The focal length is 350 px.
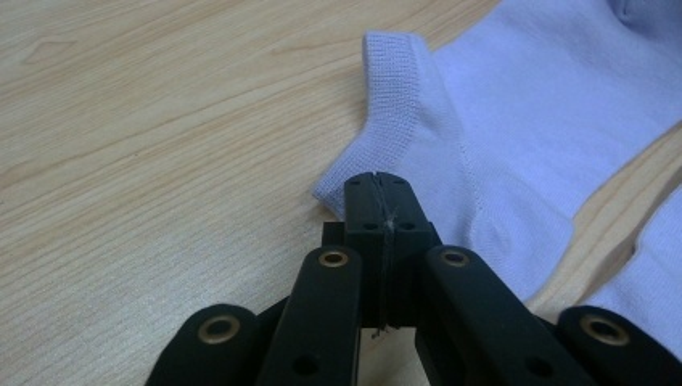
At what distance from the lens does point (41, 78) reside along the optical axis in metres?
0.142

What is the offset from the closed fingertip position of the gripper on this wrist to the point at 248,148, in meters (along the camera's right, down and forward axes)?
(-0.043, -0.024, 0.013)

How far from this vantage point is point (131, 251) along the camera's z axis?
0.355 ft

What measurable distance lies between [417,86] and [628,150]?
8.5cm

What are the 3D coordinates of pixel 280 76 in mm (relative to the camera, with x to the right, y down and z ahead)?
(-25, -48, 143)

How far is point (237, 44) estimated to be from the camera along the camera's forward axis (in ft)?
0.498

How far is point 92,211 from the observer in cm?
11.4

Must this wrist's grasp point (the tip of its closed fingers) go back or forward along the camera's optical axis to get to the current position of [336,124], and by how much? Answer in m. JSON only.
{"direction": "forward", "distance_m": 0.018}

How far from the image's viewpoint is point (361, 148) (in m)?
0.108

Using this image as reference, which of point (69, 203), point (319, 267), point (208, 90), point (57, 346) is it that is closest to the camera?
point (319, 267)

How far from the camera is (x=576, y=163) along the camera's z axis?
124 millimetres

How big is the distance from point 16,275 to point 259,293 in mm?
74

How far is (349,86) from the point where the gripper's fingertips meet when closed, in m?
0.058

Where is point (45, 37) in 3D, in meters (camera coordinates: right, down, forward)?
(-0.130, -0.069, 0.153)

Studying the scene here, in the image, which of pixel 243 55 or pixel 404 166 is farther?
pixel 243 55

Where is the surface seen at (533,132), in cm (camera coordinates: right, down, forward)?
(7.1, -2.2, 12.9)

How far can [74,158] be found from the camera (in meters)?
0.124

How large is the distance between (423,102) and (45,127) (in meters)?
0.139

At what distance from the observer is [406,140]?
0.111 m

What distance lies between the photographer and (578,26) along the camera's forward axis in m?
0.144

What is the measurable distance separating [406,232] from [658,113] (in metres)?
0.132

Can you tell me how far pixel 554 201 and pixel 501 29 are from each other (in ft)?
0.258

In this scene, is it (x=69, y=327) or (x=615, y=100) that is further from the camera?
(x=615, y=100)

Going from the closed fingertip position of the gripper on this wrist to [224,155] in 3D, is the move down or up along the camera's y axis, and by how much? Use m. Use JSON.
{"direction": "up", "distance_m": 0.021}

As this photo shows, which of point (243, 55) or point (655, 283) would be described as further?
point (243, 55)

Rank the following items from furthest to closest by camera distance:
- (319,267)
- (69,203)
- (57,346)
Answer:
(69,203) → (57,346) → (319,267)

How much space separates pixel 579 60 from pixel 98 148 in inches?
7.42
